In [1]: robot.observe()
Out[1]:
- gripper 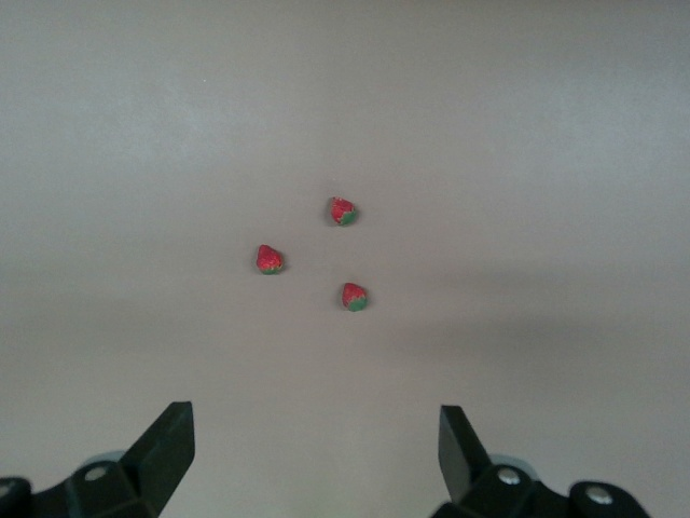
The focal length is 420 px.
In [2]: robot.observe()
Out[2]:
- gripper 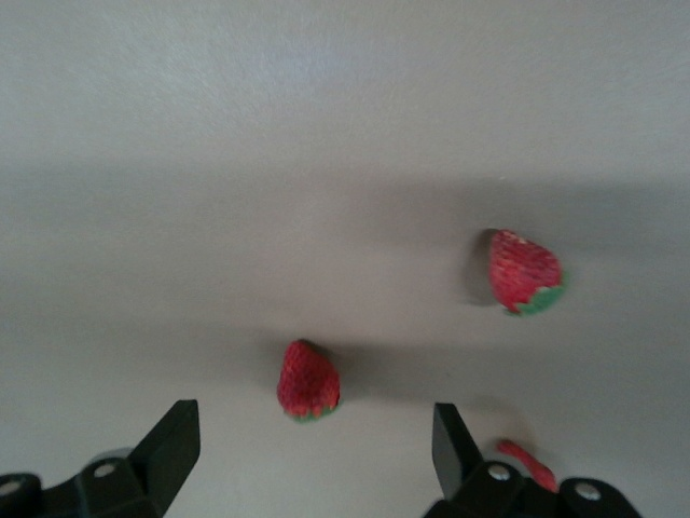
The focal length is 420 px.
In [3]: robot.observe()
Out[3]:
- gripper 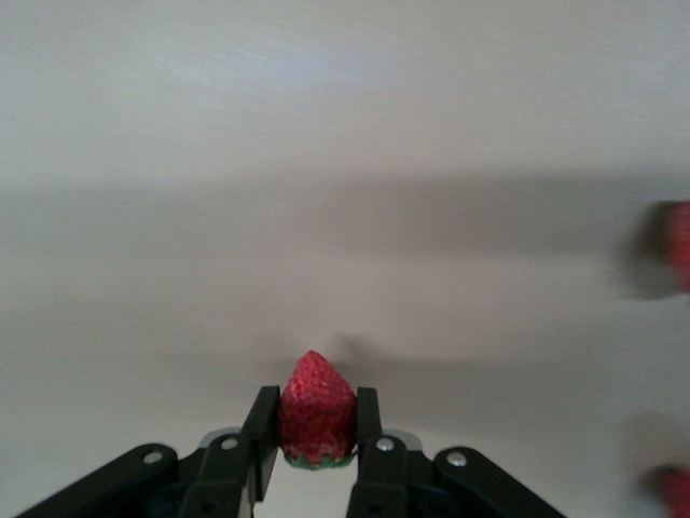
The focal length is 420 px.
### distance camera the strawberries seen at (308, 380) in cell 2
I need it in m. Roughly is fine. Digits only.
0.20

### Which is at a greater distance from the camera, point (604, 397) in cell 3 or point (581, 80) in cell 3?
point (604, 397) in cell 3

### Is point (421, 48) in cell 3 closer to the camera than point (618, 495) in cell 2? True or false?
False.

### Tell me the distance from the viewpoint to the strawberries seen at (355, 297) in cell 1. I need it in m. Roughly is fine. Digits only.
0.54

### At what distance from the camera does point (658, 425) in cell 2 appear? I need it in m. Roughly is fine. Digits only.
0.21

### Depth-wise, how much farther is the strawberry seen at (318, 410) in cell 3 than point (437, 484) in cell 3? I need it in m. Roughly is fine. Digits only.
0.03

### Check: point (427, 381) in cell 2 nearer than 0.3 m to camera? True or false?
True.

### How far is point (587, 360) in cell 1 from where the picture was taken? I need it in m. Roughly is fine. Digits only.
0.59

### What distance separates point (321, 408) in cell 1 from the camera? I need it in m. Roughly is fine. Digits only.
0.60

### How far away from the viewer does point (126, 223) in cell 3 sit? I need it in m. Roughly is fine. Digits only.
0.18

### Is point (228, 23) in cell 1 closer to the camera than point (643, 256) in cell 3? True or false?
False.

